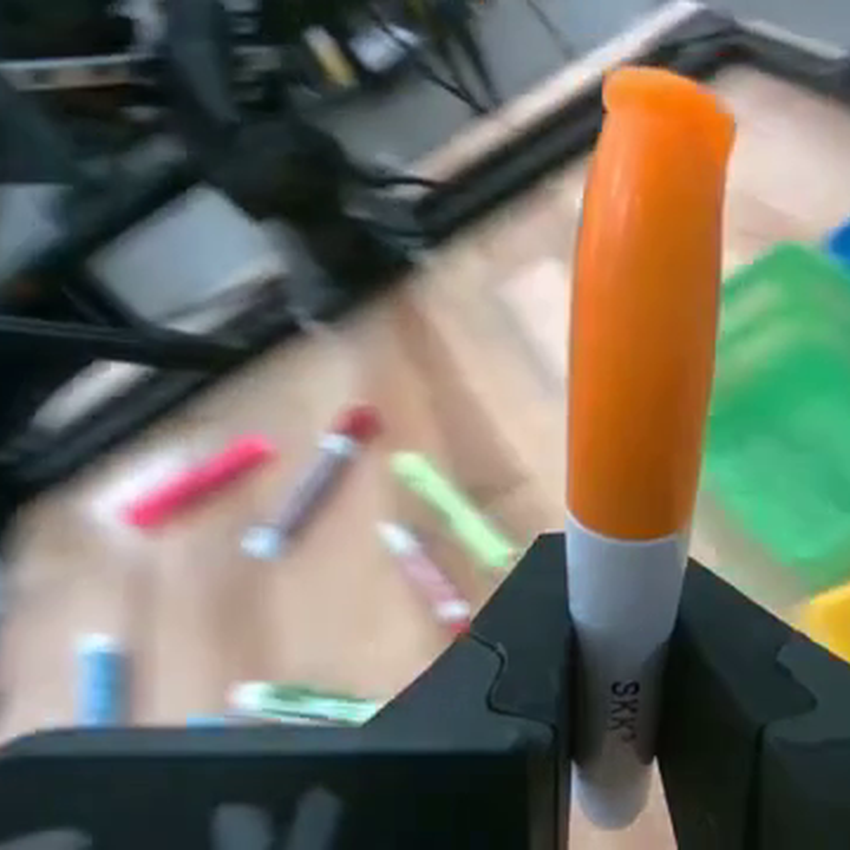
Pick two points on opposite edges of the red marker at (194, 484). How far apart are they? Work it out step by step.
True size: about 11.6 cm
Opposite edges: (132, 523), (265, 442)
Size in pixels = sqrt((265 - 132)^2 + (523 - 442)^2) = 156 px
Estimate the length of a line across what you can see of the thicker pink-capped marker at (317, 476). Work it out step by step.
True size: about 12.2 cm
Opposite edges: (253, 556), (372, 409)
Size in pixels = sqrt((372 - 253)^2 + (556 - 409)^2) = 189 px
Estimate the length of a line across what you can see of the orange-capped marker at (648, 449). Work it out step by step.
True size: about 1.2 cm
Opposite edges: (569, 443), (701, 454)
Size in pixels = sqrt((701 - 569)^2 + (454 - 443)^2) = 132 px
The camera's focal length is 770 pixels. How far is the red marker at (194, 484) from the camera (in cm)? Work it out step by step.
Distance = focal length * true size / size in pixels = 770 * 11.6 / 156 = 57.3 cm
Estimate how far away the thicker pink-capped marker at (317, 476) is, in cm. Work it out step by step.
Distance = focal length * true size / size in pixels = 770 * 12.2 / 189 = 49.7 cm
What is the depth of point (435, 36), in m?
1.420
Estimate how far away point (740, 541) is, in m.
0.350
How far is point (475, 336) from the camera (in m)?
0.541
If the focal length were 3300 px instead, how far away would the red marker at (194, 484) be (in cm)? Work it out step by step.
Distance = focal length * true size / size in pixels = 3300 * 11.6 / 156 = 245.4 cm
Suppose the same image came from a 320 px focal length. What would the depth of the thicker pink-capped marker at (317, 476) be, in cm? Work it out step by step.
Distance = focal length * true size / size in pixels = 320 * 12.2 / 189 = 20.7 cm
